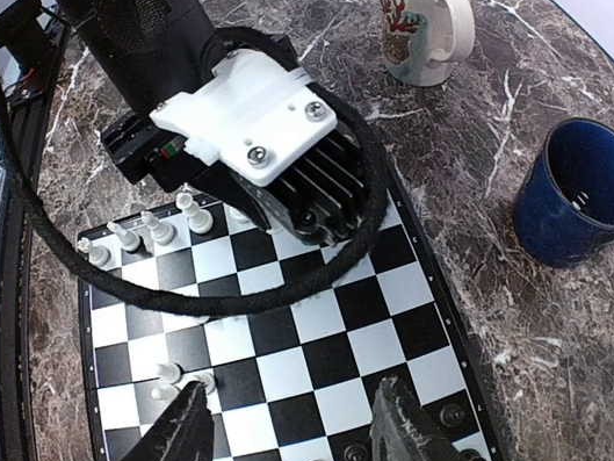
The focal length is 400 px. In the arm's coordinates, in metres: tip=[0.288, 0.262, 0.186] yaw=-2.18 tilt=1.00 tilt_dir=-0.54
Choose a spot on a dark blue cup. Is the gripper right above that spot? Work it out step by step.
Dark blue cup: at (584, 197)
Spot straight below the gripper: (322, 409)
Gap right in the picture: about 0.222 m
Gap up in the picture: about 0.132 m
Picture right, in the arm's axes = (cos(yaw), sin(yaw)) = (cos(-2.18), sin(-2.18)) = (-0.572, -0.820)
Picture up, in the arm's axes = (-sin(yaw), cos(yaw)) = (0.820, -0.572)
Move = gap right * picture right + gap up * picture up = 0.222 * (-0.572, -0.820) + 0.132 * (0.820, -0.572) = (-0.019, -0.258) m
Target = tip + move = (0.288, 0.262) + (-0.019, -0.258) = (0.269, 0.004) m
Length of the move = sqrt((-0.019)^2 + (-0.258)^2) = 0.259 m
Lined up (within 0.02 m)? 0.259 >= 0.02, so no
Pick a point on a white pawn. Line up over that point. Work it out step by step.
White pawn: at (200, 217)
Spot straight below the gripper: (322, 409)
Gap right in the picture: about -0.088 m
Gap up in the picture: about 0.141 m
Picture right, in the arm's axes = (cos(yaw), sin(yaw)) = (cos(-2.18), sin(-2.18)) = (-0.572, -0.820)
Picture up, in the arm's axes = (-sin(yaw), cos(yaw)) = (0.820, -0.572)
Move = gap right * picture right + gap up * picture up = -0.088 * (-0.572, -0.820) + 0.141 * (0.820, -0.572) = (0.166, -0.008) m
Target = tip + move = (0.288, 0.262) + (0.166, -0.008) = (0.454, 0.254) m
Length of the move = sqrt(0.166^2 + (-0.008)^2) = 0.166 m
Already lined up (within 0.02 m)? 0.166 >= 0.02, so no
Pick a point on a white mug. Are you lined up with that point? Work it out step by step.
White mug: at (411, 0)
Spot straight below the gripper: (322, 409)
Gap right in the picture: about 0.092 m
Gap up in the picture: about 0.282 m
Picture right, in the arm's axes = (cos(yaw), sin(yaw)) = (cos(-2.18), sin(-2.18)) = (-0.572, -0.820)
Picture up, in the arm's axes = (-sin(yaw), cos(yaw)) = (0.820, -0.572)
Move = gap right * picture right + gap up * picture up = 0.092 * (-0.572, -0.820) + 0.282 * (0.820, -0.572) = (0.179, -0.237) m
Target = tip + move = (0.288, 0.262) + (0.179, -0.237) = (0.467, 0.025) m
Length of the move = sqrt(0.179^2 + (-0.237)^2) = 0.297 m
Lined up (within 0.02 m)? 0.297 >= 0.02, so no
